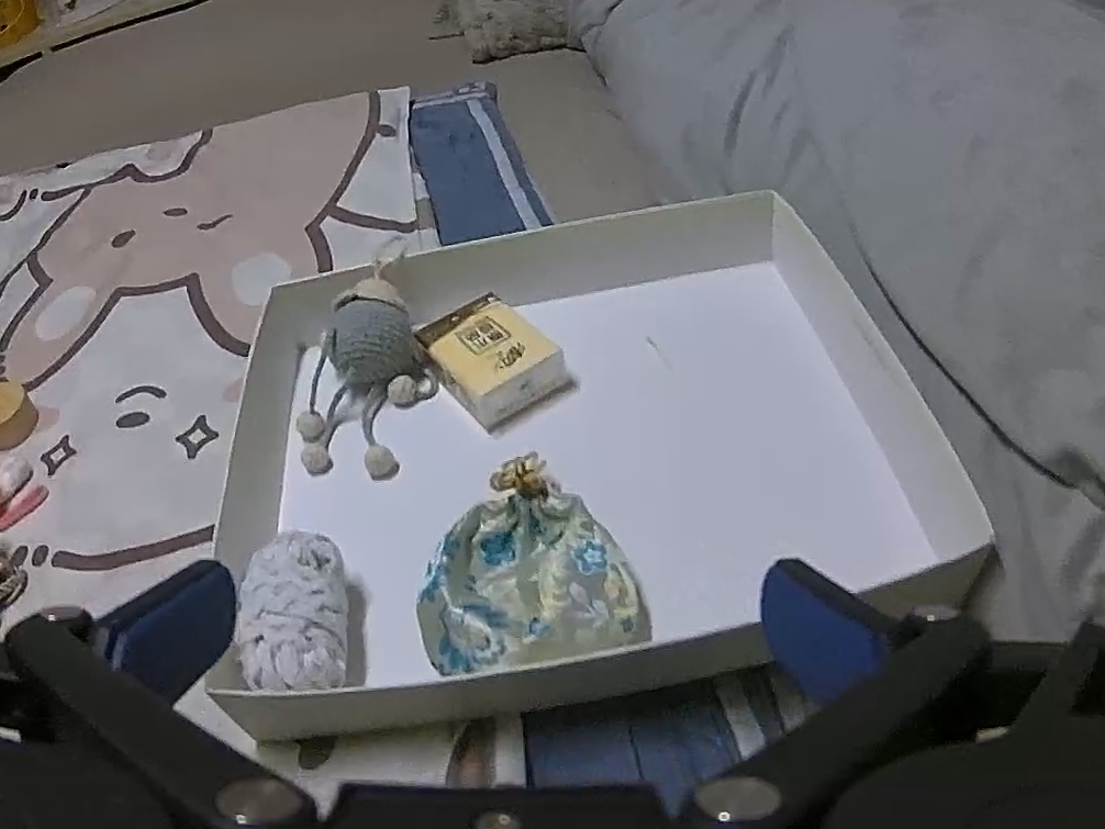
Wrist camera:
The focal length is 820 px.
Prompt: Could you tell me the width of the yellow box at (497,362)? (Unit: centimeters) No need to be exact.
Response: 6 cm

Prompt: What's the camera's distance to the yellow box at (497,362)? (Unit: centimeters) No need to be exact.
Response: Estimated at 43 cm.

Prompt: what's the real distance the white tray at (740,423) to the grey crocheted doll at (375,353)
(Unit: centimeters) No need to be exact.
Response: Around 20 cm.

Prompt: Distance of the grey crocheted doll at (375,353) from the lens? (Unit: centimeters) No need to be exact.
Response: It's 44 cm away.

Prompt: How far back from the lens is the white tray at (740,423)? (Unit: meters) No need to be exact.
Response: It's 0.41 m away.

